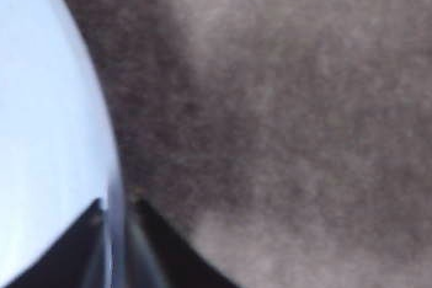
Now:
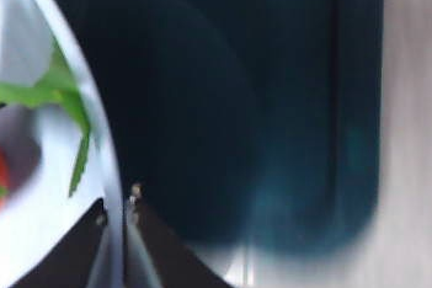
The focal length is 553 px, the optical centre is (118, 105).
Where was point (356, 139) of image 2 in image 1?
out of view
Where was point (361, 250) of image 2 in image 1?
out of view
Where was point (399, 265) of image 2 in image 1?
out of view
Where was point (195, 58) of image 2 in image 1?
out of view
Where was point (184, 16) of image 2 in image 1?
out of view
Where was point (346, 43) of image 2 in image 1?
out of view
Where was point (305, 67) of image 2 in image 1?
out of view
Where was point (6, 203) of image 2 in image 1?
out of view
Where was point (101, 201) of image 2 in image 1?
on the gripper
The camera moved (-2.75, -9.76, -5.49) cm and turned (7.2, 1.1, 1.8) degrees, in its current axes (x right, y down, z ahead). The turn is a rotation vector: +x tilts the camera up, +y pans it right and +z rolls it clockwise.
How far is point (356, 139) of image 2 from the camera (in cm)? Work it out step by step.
Same point in image 1: out of view, so can't triangulate
Depth ≈ 16.9 cm
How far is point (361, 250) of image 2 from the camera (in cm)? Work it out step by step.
Same point in image 1: out of view, so can't triangulate
Depth ≈ 17.5 cm
